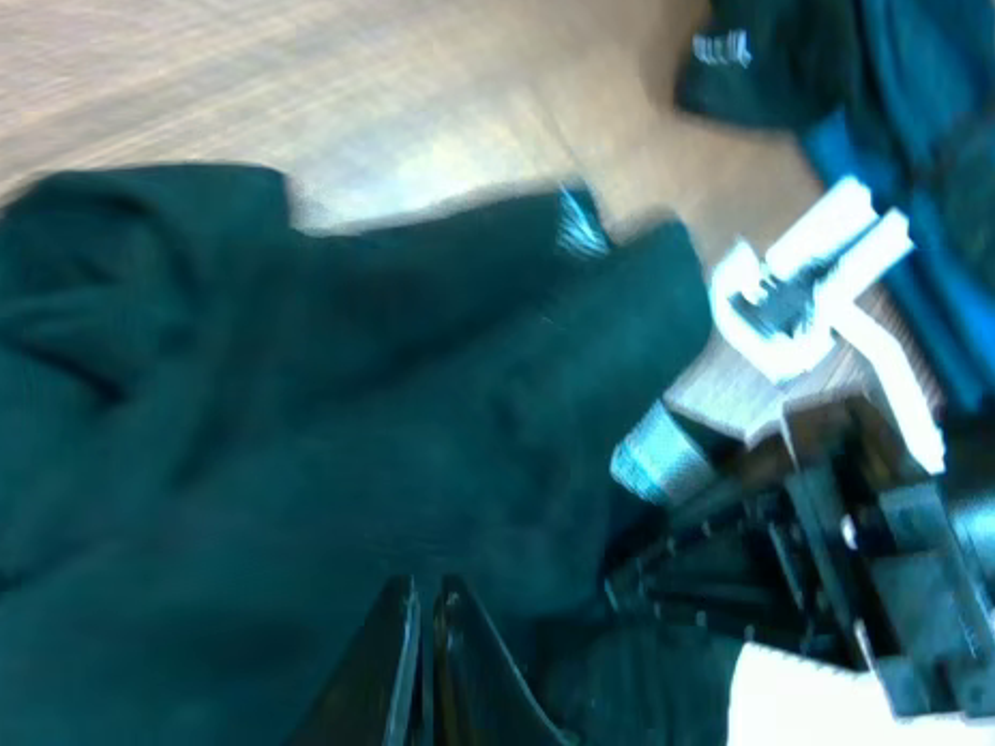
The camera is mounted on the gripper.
**Question:** L/R offset to the black garment located at column 245, row 416 from the tips? Use cm.
**Answer:** 5.8 cm to the left or so.

**Question:** Along the gripper's axis, how far is the black garment located at column 245, row 416 ahead of the jaws? Use cm.
**Answer:** Looks like 11.4 cm.

